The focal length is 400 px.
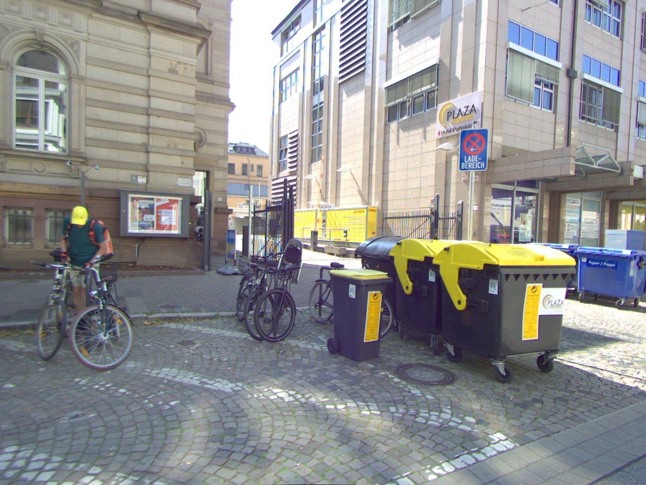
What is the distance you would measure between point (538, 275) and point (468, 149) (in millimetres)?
2558

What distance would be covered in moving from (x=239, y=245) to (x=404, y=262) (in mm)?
15911

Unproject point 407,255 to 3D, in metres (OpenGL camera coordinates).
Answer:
(1.18, -0.17, -5.55)

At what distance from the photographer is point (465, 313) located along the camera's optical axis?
15.0 ft

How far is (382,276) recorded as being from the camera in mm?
5036

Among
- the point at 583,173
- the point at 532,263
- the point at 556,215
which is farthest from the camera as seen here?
the point at 556,215

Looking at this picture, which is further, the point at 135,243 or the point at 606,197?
the point at 606,197

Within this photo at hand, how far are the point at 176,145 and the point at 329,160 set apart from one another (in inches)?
577

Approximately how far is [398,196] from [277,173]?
580 inches

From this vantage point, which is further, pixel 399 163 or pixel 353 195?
pixel 353 195

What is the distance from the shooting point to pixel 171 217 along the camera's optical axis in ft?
36.3

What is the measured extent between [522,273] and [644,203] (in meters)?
26.0

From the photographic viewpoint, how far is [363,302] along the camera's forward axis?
480 centimetres

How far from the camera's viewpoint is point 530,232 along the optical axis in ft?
60.9

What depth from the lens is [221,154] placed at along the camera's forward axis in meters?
17.5

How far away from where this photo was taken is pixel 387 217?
20.2m

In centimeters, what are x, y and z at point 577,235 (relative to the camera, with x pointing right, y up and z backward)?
(1284, 35, -2037)

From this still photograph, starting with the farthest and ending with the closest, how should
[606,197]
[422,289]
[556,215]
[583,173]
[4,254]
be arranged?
1. [606,197]
2. [556,215]
3. [583,173]
4. [4,254]
5. [422,289]

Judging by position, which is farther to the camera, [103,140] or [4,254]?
[103,140]

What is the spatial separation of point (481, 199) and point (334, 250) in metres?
7.38

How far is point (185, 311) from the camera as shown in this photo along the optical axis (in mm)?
6615

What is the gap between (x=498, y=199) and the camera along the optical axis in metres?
18.0

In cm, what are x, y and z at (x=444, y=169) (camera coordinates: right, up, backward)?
(513, 296, -1689)
